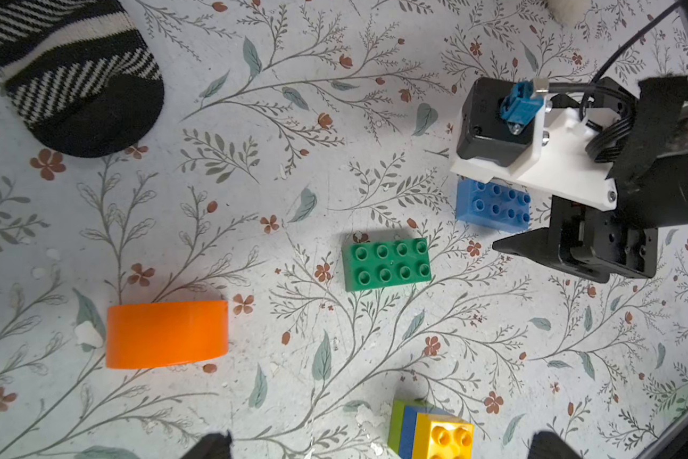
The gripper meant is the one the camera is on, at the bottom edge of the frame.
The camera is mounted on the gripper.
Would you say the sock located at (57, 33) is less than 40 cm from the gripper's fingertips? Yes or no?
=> Yes
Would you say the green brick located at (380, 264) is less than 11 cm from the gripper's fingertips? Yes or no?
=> No
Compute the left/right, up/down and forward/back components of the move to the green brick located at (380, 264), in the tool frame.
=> Left 0.7 cm, down 3.7 cm and forward 16.3 cm
